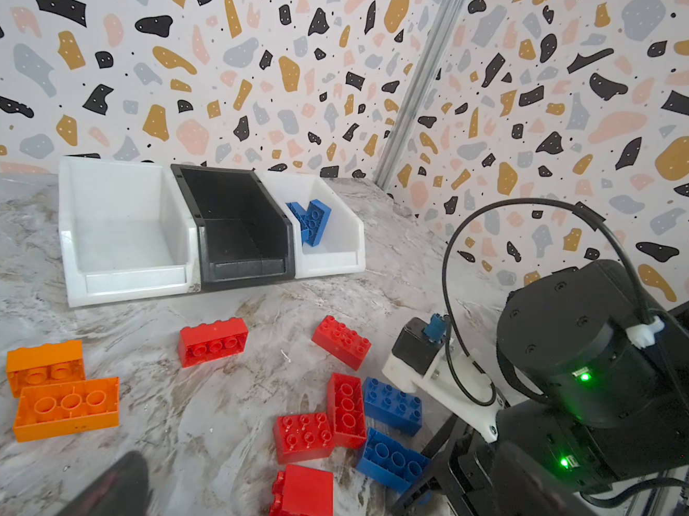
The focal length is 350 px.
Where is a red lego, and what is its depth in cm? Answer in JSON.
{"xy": [334, 337], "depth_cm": 40.8}
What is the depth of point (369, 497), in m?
0.305
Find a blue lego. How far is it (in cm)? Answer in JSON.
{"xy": [396, 408], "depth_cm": 36.1}
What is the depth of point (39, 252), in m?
0.390
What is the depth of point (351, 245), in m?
0.510
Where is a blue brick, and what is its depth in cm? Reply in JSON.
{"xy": [316, 218], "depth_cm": 54.9}
